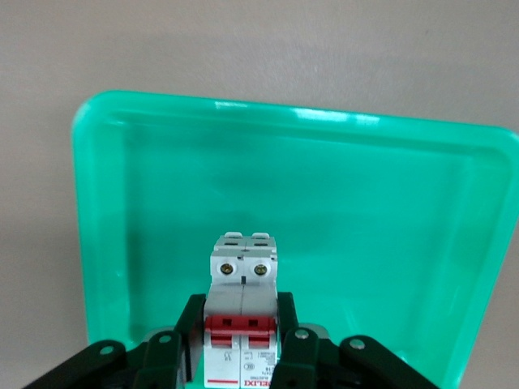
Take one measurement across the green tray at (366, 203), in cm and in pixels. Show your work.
Physical size: about 32.2 cm
Edge pixels: (79, 217), (502, 260)
Size in pixels = sqrt((502 - 79)^2 + (260 - 217)^2) = 425 px
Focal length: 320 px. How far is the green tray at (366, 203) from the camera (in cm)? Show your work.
Depth = focal length * physical size / size in pixels = 320 * 32.2 / 425 = 24.2 cm
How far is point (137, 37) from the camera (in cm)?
22.6
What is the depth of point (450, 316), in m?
0.268
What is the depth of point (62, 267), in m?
0.281
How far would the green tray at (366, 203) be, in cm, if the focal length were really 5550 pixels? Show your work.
Depth = focal length * physical size / size in pixels = 5550 * 32.2 / 425 = 420.5 cm
